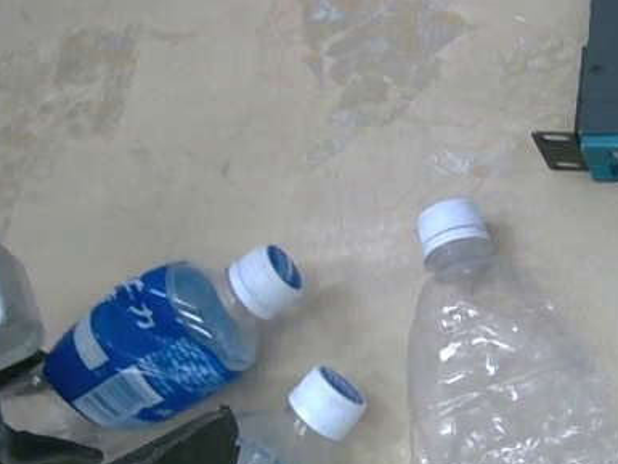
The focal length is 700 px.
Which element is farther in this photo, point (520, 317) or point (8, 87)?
point (8, 87)

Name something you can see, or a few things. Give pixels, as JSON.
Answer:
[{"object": "crinkled clear bottle", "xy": [509, 415]}]

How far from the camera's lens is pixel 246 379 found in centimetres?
37.5

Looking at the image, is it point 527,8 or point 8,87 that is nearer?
point 527,8

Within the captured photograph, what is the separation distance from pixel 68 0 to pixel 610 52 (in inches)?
15.86

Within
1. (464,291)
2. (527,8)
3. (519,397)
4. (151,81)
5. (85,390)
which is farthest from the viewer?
(151,81)

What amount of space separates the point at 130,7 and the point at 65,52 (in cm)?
5.9

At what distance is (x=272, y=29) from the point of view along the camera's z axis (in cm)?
43.7

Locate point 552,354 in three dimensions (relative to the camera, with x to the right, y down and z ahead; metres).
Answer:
(0.104, 0.052, 0.284)

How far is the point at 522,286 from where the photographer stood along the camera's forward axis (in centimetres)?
30.4

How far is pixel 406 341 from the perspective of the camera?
1.104ft

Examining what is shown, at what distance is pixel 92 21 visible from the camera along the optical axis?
1.714ft

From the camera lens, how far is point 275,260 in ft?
1.095

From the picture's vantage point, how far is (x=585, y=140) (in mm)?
273

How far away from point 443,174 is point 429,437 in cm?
13.2

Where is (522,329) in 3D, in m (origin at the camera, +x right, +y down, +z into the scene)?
(0.093, 0.043, 0.292)

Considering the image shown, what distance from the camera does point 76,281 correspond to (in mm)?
458
